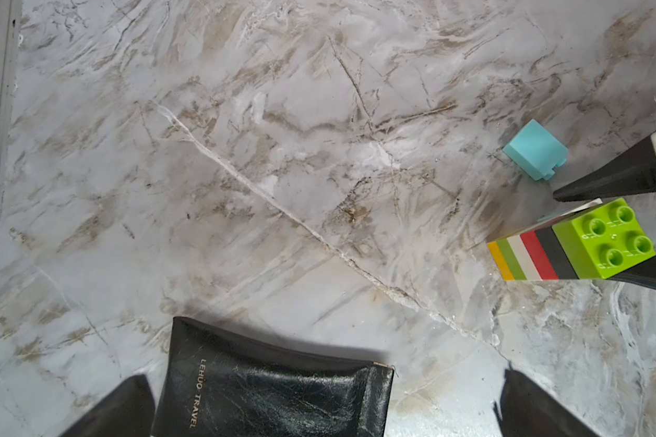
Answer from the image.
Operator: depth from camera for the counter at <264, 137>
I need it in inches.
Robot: Roughly 13.2 in.
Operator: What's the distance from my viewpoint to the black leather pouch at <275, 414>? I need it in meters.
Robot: Its depth is about 0.267 m.
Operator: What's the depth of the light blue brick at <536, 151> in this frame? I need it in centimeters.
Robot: It's roughly 30.7 cm from the lens.
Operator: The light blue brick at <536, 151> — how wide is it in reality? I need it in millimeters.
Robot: Best guess: 43 mm.
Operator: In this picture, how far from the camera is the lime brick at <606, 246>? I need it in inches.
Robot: 7.3 in, roughly.
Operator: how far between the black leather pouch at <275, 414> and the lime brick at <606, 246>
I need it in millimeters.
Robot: Looks like 242 mm.
